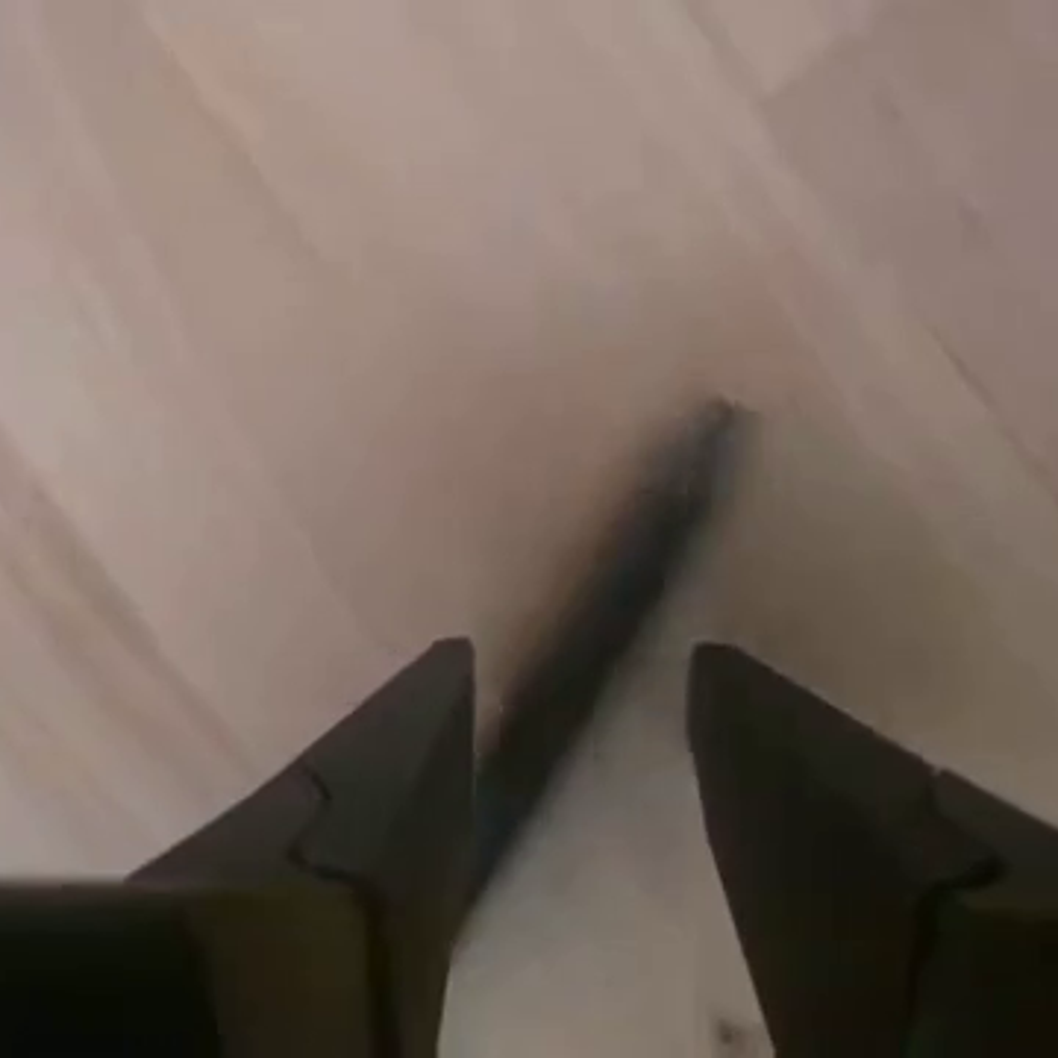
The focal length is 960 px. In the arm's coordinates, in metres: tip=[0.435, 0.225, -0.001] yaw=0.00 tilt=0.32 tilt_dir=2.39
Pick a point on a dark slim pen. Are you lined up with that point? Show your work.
Dark slim pen: pixel (645, 559)
Going straight down, the gripper lands at: (593, 682)
Gap right in the picture ≈ 0.005 m
Gap up in the picture ≈ 0.015 m
Picture right, in the arm's axes = (cos(yaw), sin(yaw)) = (cos(0.00), sin(0.00)) = (1.000, 0.000)
Picture up, in the arm's axes = (-sin(yaw), cos(yaw)) = (0.000, 1.000)
Move = gap right × picture right + gap up × picture up = 0.005 × (1.000, 0.000) + 0.015 × (0.000, 1.000) = (0.005, 0.015) m
Target = tip + move = (0.435, 0.225) + (0.005, 0.015) = (0.440, 0.240) m
Distance to move = √(0.005² + 0.015²) = 0.016 m
Lined up (within 0.02 m)? 0.016 < 0.02, so yes
